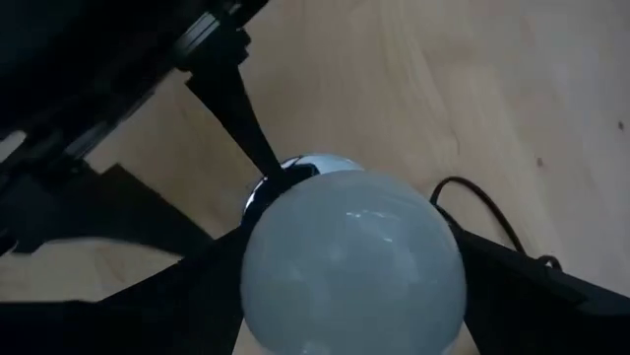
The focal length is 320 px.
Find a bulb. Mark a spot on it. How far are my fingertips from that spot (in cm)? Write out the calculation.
Where the fingertips would meet: pixel (348, 234), depth ≈ 10.9 cm
Bulb: pixel (352, 286), depth ≈ 7.5 cm
Forward = object depth − fingertip depth = 7.5 − 10.9 = -3.4 cm
Right of the fingertips ≈ -0.2 cm
Down from the fingertips ≈ 0.7 cm
Total distance = √(forward² + right² + down²) = √((-3.4)² + (-0.2)² + 0.7²) = 3.5 cm
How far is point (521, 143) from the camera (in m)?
0.221
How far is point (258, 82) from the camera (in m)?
0.214
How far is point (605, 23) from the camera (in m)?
0.233
